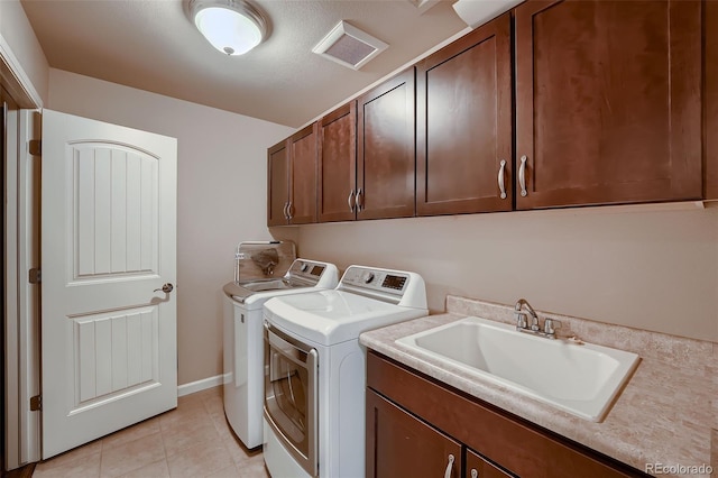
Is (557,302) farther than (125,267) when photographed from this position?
No

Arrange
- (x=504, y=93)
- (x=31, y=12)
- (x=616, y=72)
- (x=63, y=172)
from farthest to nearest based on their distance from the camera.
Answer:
1. (x=63, y=172)
2. (x=31, y=12)
3. (x=504, y=93)
4. (x=616, y=72)

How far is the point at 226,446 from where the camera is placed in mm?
1949

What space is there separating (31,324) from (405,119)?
2424 millimetres

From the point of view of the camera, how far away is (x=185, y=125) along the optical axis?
254cm

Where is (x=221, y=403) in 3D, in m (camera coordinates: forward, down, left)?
(2.45, 1.32, 1.11)

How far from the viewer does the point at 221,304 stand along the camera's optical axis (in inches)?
109

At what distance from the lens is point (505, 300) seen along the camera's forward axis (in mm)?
1482

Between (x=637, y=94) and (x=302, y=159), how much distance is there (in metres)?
1.96

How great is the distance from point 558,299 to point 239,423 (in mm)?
1977

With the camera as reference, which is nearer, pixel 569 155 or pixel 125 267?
pixel 569 155

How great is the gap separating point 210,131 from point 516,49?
2447 mm

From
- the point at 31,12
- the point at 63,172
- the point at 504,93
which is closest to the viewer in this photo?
the point at 504,93

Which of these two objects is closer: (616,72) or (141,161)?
(616,72)

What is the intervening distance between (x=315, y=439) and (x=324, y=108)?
245 centimetres

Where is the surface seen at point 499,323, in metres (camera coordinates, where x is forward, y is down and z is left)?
(1.45, 0.40, -0.67)

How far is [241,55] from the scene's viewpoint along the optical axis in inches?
73.9

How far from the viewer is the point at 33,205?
1779 mm

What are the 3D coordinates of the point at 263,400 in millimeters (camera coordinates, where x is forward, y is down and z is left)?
(1839, 972, 579)

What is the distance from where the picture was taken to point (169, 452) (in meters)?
1.87

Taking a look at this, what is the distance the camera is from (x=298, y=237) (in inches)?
124

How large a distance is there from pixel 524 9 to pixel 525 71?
0.22 metres

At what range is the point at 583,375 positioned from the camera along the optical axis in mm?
1119
